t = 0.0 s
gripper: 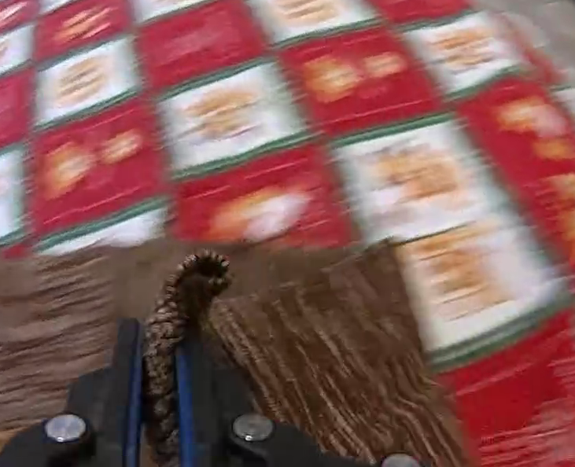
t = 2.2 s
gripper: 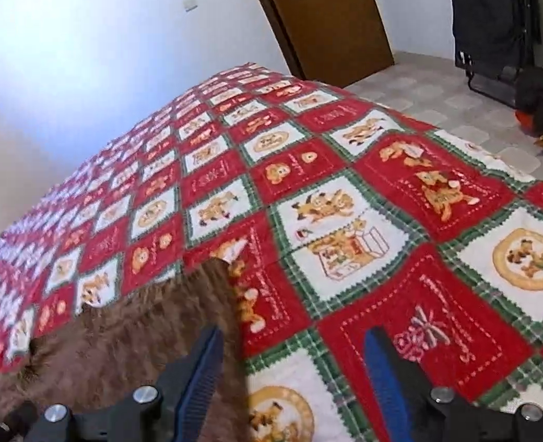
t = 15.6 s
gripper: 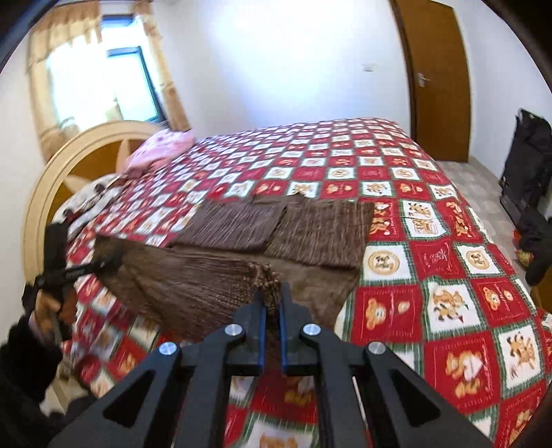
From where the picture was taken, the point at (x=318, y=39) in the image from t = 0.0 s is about 13.7 in away.
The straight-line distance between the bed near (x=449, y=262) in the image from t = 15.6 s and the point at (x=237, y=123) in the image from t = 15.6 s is 99.8 in.
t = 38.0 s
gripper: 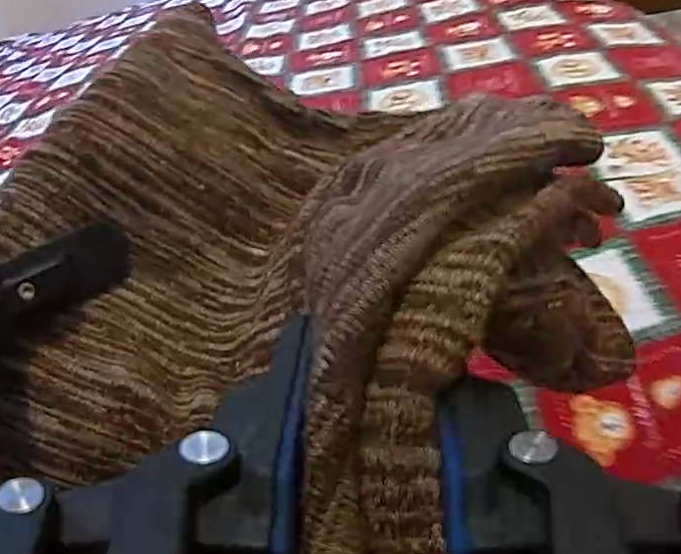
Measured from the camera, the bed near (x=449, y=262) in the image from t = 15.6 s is 9.2 in away.
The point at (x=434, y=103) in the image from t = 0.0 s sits 12.1 in from the camera.
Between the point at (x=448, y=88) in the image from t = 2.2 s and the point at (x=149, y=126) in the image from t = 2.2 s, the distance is 67.6 in.
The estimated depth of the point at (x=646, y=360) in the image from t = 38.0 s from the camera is 11.7 in.
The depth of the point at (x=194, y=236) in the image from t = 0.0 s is 10.4 in.
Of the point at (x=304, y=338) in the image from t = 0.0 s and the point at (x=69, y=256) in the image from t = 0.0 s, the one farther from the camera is the point at (x=69, y=256) in the image from t = 0.0 s.
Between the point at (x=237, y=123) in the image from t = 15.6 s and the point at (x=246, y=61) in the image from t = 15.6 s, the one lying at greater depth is the point at (x=237, y=123) in the image from t = 15.6 s.
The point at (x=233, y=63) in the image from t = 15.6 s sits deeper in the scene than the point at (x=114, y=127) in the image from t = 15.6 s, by 22.5 in.
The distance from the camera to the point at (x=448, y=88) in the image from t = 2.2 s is 65.3 in.
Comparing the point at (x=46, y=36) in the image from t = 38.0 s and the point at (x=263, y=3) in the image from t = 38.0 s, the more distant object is the point at (x=46, y=36) in the image from t = 38.0 s.
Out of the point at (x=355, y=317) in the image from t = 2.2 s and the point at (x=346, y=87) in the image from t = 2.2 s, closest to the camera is the point at (x=355, y=317) in the image from t = 2.2 s.
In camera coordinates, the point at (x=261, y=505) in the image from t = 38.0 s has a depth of 2.9 in.
